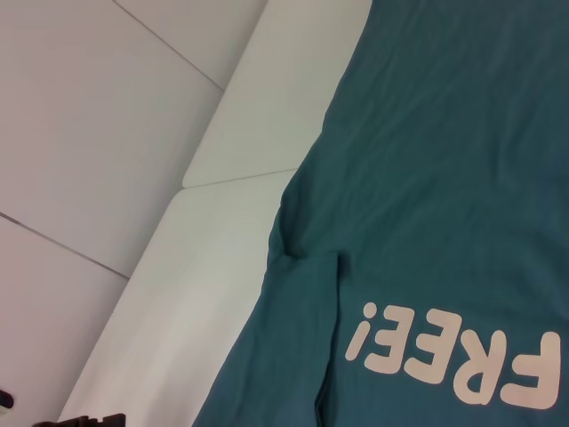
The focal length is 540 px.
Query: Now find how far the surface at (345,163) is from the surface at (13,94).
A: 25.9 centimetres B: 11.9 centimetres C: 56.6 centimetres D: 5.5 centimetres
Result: C
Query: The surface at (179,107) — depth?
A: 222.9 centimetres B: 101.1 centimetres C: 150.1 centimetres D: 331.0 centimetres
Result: B
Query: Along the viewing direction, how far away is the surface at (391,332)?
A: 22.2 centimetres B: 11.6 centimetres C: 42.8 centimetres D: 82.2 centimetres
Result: C
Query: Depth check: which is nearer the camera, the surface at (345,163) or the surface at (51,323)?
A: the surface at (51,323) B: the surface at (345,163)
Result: B
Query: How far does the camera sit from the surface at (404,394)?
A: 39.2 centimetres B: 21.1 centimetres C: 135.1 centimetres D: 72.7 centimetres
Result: A
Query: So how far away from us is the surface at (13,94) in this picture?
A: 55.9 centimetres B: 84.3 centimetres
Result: B
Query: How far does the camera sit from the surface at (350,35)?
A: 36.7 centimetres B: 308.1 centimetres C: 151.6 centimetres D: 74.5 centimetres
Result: D
